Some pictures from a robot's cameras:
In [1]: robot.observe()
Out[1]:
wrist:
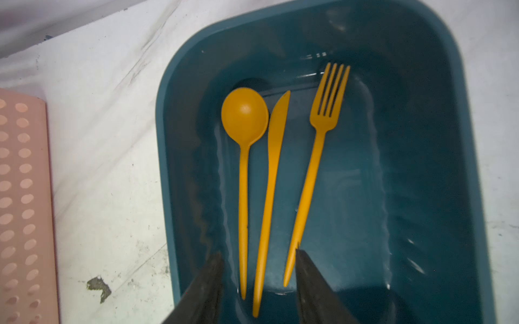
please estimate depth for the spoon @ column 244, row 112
14.8 centimetres.

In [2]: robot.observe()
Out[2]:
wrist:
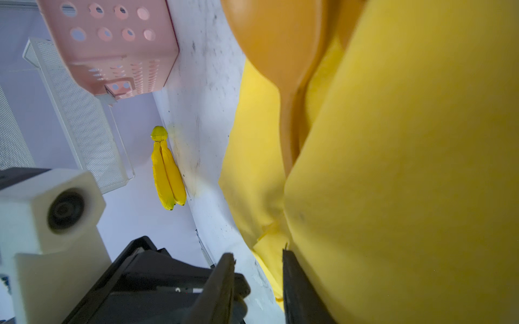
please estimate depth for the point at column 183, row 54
16.4 centimetres.

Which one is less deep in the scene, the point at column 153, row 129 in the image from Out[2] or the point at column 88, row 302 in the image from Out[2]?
The point at column 88, row 302 in the image from Out[2].

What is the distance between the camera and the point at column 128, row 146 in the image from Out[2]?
55.3 centimetres.

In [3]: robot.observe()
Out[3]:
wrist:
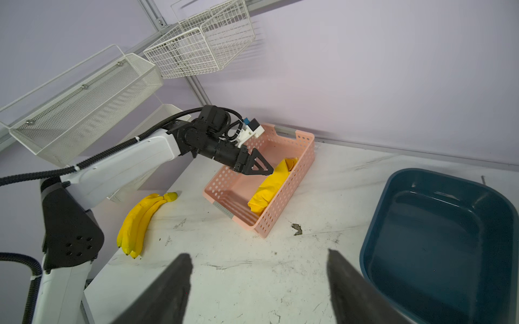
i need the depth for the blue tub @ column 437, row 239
33.5 centimetres.

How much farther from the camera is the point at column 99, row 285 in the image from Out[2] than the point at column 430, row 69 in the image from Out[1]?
2.5 centimetres.

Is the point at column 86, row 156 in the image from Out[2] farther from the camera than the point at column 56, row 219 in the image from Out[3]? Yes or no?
Yes.

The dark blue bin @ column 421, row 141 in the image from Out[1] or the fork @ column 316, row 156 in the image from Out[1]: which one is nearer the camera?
The dark blue bin.

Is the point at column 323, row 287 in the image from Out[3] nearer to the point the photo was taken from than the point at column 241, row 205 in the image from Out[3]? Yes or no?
Yes.

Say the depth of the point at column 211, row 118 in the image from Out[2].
15.1 centimetres.

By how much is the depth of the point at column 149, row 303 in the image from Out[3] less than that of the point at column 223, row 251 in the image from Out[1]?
10.4 centimetres.

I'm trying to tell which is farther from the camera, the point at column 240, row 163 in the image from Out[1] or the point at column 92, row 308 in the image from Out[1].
The point at column 92, row 308 in the image from Out[1].

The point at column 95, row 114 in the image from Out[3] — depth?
44.7 centimetres.

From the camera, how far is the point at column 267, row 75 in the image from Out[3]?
55.5 centimetres.

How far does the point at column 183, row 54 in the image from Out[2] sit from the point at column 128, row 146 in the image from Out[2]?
50.8 centimetres.

